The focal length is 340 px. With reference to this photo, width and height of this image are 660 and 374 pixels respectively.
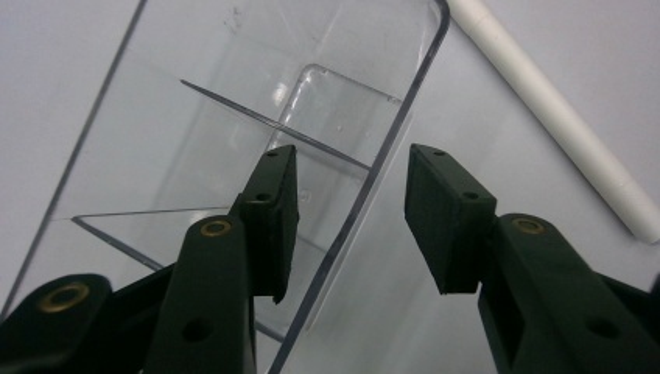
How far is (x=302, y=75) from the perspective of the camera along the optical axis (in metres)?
0.173

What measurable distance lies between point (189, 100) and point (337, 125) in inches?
3.29

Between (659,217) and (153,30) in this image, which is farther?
(153,30)

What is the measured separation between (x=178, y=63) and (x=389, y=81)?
0.383 feet

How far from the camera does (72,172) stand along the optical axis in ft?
0.635

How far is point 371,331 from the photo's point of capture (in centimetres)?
16.0

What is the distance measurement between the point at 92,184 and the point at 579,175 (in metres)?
0.250

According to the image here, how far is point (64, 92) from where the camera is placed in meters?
0.198

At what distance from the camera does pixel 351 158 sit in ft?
0.545

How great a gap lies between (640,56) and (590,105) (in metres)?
0.029

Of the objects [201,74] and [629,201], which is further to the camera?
[201,74]

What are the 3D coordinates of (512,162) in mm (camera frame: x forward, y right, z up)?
(154, 85, 11)

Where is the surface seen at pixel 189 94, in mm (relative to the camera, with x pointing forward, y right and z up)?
(184, -76, 50)

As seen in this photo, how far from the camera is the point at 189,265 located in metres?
0.064

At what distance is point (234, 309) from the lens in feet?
0.179

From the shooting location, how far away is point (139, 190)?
185mm

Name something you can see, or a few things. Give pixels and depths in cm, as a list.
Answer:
- box (234, 102): 17.9 cm
